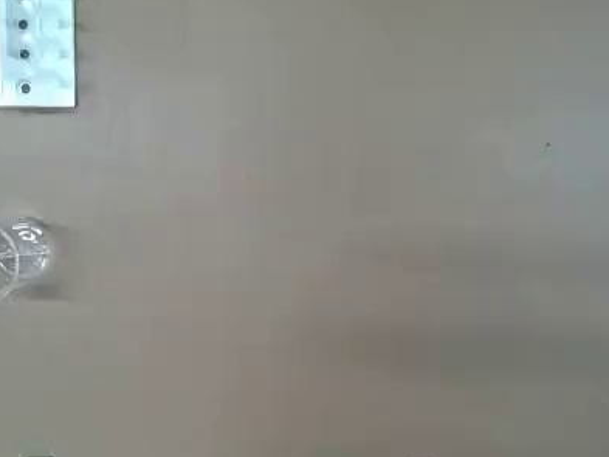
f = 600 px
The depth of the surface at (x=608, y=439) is 0.642 m.
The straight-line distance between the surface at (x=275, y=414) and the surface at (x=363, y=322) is 0.136 m.
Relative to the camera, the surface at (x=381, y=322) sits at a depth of 0.623 m.
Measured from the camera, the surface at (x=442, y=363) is 0.629 m away.
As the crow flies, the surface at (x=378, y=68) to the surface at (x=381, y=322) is 0.254 m.
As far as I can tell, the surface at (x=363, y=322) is 0.622 m from the camera.
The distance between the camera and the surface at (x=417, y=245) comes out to 0.618 m.
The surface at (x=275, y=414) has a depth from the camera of 0.626 m.
